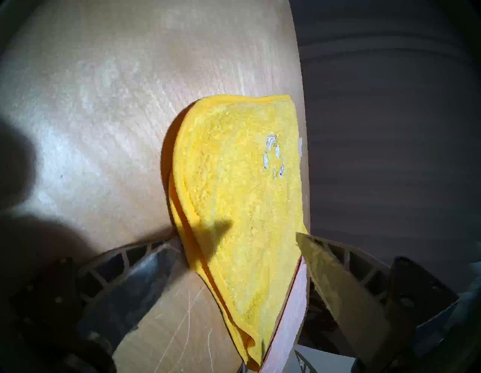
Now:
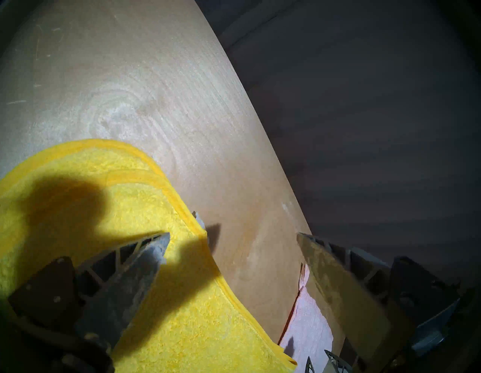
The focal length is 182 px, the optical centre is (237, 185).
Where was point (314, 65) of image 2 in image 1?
[324, 106]
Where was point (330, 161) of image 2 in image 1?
[313, 177]
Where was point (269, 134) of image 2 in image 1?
hidden
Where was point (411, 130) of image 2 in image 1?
[377, 169]
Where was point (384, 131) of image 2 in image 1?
[358, 165]
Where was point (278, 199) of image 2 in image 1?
[307, 191]
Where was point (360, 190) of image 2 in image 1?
[329, 203]
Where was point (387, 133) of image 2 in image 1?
[360, 167]
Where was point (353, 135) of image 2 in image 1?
[335, 162]
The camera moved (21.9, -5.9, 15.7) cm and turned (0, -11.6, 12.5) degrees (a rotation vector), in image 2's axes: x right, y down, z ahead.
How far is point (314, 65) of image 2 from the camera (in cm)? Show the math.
In image 1: (324, 106)
Lens distortion: too large to triangulate
Depth ~ 61.6 cm
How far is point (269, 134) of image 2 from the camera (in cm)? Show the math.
In image 1: hidden, so can't triangulate
Depth ~ 89.2 cm
